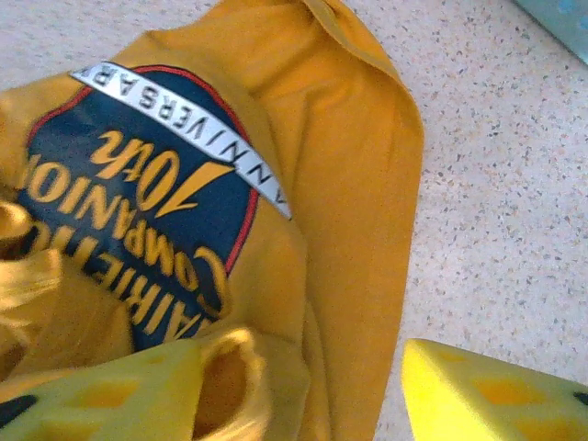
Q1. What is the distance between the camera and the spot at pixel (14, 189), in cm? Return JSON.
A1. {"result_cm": 20.0}

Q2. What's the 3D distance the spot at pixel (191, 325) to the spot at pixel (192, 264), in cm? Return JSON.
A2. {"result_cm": 3.7}

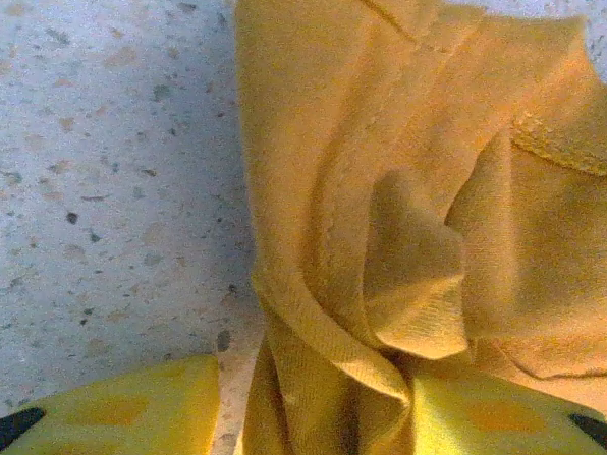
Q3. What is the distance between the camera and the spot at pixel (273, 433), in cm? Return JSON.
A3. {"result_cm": 8.5}

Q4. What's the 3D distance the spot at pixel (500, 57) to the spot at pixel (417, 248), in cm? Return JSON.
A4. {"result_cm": 5.2}

